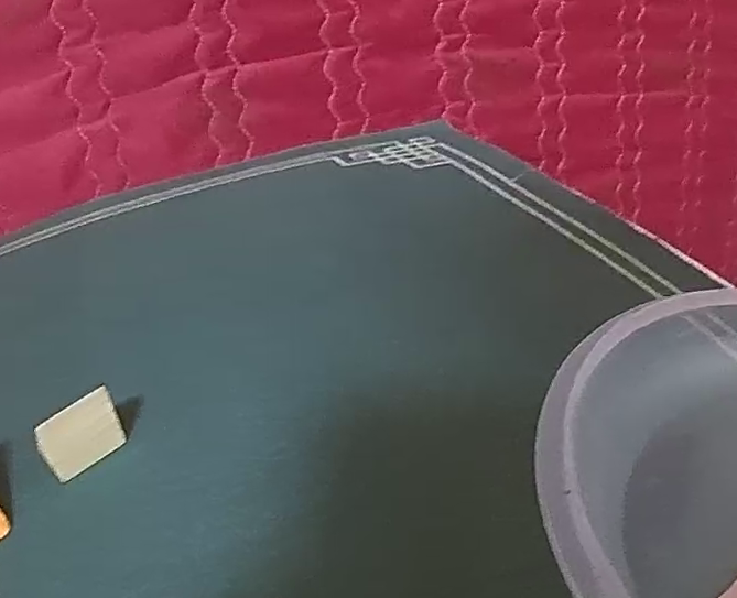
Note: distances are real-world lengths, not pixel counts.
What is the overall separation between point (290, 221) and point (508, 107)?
29.5 cm

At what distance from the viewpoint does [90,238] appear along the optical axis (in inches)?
16.96

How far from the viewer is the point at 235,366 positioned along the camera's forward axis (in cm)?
28.3

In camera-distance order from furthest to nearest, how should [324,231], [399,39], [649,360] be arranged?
[399,39], [324,231], [649,360]

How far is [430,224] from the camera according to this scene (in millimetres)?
395

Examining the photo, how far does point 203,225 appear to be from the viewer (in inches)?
16.58

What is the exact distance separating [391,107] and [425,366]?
1.174 ft

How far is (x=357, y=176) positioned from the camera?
47.1 centimetres

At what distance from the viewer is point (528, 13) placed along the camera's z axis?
1.900 ft

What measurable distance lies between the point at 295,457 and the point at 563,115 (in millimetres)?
514

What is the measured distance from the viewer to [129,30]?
46.6 cm

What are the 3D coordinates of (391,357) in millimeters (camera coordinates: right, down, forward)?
(10, 24, 280)

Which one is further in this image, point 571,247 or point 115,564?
point 571,247

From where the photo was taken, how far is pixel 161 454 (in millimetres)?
238

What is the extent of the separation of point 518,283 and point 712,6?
546 millimetres

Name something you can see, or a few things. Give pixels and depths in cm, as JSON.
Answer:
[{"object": "beige block", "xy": [78, 435], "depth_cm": 22.8}, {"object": "red quilted cover", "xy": [166, 6], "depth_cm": 46.9}, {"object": "green table", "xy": [343, 413], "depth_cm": 25.0}]

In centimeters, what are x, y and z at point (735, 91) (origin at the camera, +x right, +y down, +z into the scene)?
(41.6, -27.4, 70.0)

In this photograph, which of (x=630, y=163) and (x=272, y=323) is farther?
(x=630, y=163)
